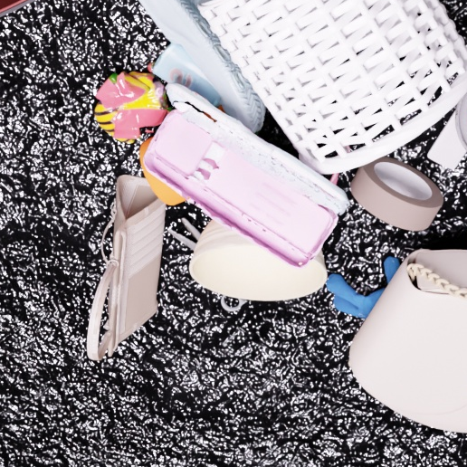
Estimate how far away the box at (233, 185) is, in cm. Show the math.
Edge pixels: (159, 126), (328, 237)
Actual size: about 19.2 cm
Apparent size = sqrt((328 - 159)^2 + (237 - 126)^2) = 202 px
Focal length: about 830 px
Distance from the camera = focal length * actual size / apparent size = 830 * 19.2 / 202 = 78.9 cm
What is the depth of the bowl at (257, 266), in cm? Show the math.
Edge pixels: (193, 248), (323, 286)
Actual size: about 15.0 cm
Apparent size = sqrt((323 - 193)^2 + (286 - 248)^2) = 135 px
Distance from the camera = focal length * actual size / apparent size = 830 * 15.0 / 135 = 92.2 cm
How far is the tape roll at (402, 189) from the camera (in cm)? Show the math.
Edge pixels: (357, 169), (435, 216)
Actual size: about 9.6 cm
Apparent size = sqrt((435 - 357)^2 + (216 - 169)^2) = 91 px
Distance from the camera = focal length * actual size / apparent size = 830 * 9.6 / 91 = 87.6 cm
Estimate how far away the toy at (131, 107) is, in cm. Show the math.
Edge pixels: (94, 107), (168, 107)
Actual size: about 8.0 cm
Apparent size = 168 - 94 = 74 px
Distance from the camera = focal length * actual size / apparent size = 830 * 8.0 / 74 = 89.7 cm
